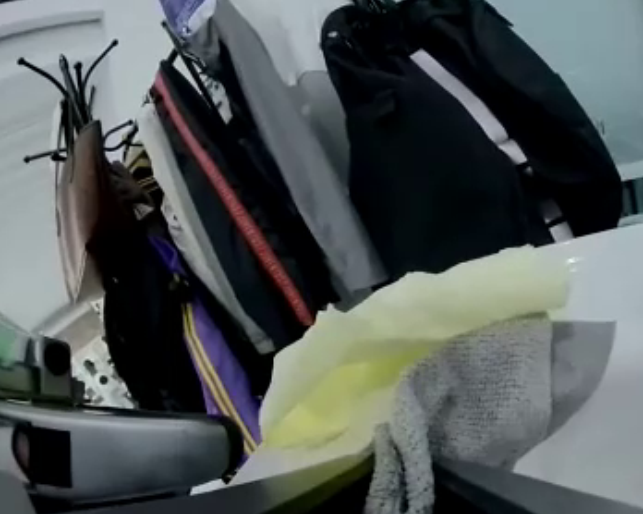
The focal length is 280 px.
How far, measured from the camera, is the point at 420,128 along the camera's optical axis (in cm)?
27.1

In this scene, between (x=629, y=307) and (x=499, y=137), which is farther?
(x=499, y=137)

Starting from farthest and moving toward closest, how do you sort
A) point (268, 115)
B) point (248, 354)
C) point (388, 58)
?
point (248, 354), point (268, 115), point (388, 58)

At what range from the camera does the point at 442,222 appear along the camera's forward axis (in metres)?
0.278

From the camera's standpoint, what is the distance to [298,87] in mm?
483

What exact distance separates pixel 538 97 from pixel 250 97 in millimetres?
432

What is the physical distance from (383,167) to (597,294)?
0.822ft

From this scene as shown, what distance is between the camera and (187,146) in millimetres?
548

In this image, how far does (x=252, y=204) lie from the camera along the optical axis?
536mm

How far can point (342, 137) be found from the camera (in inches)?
19.11

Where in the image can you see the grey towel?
[475,374]

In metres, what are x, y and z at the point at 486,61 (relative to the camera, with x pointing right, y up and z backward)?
(0.183, 0.253, -0.283)

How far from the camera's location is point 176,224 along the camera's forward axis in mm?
667

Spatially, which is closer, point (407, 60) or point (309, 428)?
point (309, 428)

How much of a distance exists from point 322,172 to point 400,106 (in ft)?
0.607

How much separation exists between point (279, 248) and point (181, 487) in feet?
1.548

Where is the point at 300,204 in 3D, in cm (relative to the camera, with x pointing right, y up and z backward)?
(-3.7, 8.9, -49.0)

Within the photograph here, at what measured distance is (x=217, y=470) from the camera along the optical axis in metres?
0.086
